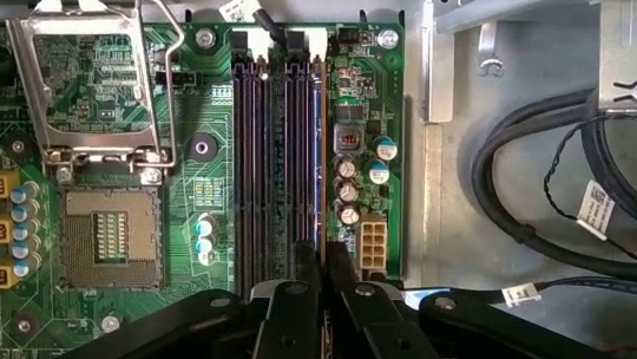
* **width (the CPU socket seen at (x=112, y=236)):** 3.9 cm
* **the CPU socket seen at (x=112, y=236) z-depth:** 18.8 cm
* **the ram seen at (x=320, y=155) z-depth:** 17.4 cm
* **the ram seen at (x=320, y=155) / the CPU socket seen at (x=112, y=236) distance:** 9.1 cm
